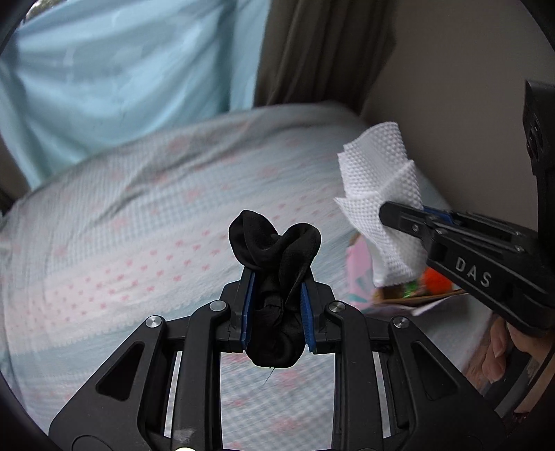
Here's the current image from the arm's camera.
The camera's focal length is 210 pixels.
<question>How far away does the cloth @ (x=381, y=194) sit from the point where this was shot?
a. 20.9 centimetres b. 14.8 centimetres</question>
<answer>b. 14.8 centimetres</answer>
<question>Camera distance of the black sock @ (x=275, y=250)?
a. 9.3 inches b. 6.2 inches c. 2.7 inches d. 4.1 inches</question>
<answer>d. 4.1 inches</answer>
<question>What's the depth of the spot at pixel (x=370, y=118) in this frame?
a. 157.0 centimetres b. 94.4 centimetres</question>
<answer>b. 94.4 centimetres</answer>
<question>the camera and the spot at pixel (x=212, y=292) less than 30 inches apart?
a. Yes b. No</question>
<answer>a. Yes</answer>
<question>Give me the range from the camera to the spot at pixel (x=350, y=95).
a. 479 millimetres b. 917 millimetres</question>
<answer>b. 917 millimetres</answer>
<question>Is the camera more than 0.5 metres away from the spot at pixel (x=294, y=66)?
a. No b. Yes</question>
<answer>b. Yes</answer>
